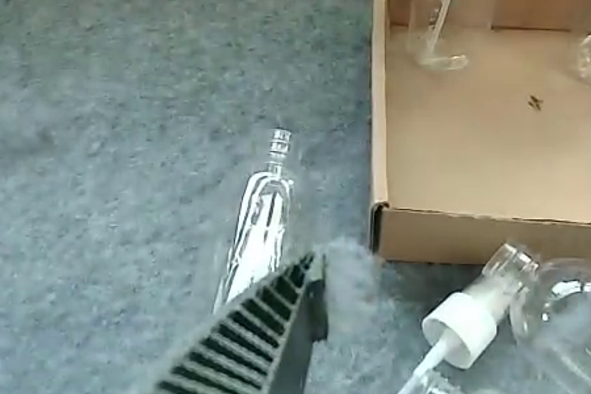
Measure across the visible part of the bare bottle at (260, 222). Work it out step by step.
Physical size ≈ 2.8 cm
Endpoints: (237, 216), (299, 232)
Size in pixels = √((299 − 237)² + (232 − 216)²) = 64 px
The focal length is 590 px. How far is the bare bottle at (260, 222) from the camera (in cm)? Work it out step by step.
Depth = focal length × physical size ÷ size in pixels = 590 × 2.8 ÷ 64 = 25.8 cm
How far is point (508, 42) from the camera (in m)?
0.323
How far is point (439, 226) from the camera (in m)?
0.220
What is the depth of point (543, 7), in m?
0.317
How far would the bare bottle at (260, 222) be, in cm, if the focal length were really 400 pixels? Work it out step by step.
Depth = focal length × physical size ÷ size in pixels = 400 × 2.8 ÷ 64 = 17.5 cm
